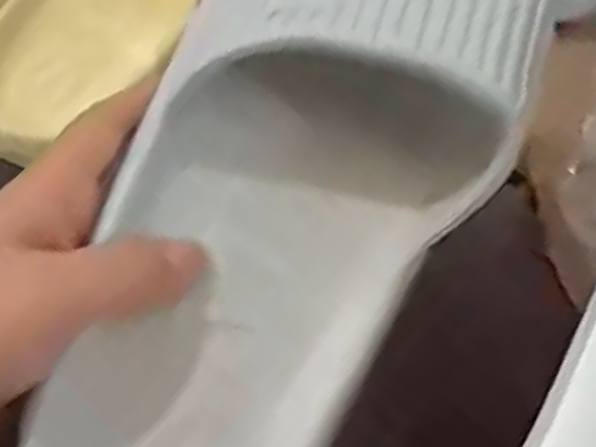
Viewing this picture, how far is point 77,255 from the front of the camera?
21.2 centimetres

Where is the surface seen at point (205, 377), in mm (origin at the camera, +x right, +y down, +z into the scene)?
(-29, 47, 233)

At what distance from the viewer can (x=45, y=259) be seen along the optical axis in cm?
20.7

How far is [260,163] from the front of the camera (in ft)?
0.824

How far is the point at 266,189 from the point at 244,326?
0.150ft

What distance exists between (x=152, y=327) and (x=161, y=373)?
0.56 inches

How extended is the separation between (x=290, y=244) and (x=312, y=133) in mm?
38

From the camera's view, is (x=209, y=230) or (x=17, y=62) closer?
(x=209, y=230)

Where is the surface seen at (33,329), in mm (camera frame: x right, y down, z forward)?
(-76, 31, 208)

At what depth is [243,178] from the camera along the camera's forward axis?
250 millimetres

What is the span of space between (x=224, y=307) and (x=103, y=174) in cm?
5.8

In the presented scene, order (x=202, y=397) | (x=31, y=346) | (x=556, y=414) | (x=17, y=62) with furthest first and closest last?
(x=17, y=62) → (x=202, y=397) → (x=31, y=346) → (x=556, y=414)

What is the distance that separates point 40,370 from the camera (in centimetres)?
21.3

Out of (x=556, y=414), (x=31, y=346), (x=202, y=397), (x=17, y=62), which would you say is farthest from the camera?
(x=17, y=62)

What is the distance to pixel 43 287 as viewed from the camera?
208 millimetres

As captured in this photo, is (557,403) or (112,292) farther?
(112,292)

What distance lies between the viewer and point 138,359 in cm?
22.7

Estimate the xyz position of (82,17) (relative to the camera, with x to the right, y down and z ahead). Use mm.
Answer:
(-111, -106, 370)

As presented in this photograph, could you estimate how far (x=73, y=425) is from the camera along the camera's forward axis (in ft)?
0.715

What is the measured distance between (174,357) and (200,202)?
1.98 inches

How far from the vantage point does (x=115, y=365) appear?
0.223 metres

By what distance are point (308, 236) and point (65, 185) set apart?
0.080m

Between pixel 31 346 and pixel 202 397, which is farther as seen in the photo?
pixel 202 397
